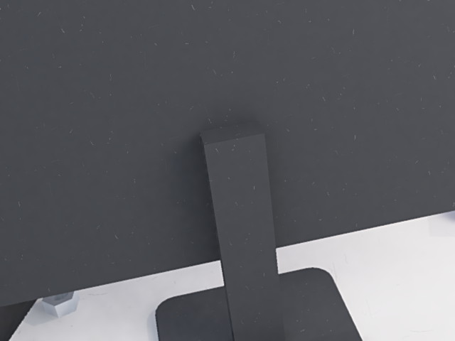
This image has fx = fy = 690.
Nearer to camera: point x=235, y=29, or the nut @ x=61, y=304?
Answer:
Point x=235, y=29
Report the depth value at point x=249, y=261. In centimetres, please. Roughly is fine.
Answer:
69 cm
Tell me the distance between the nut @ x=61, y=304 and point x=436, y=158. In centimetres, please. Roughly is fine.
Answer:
47 cm
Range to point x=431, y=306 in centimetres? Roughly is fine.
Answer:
79 cm
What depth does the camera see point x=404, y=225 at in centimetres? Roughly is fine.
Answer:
92 cm
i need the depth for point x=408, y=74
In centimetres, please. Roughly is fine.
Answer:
64 cm
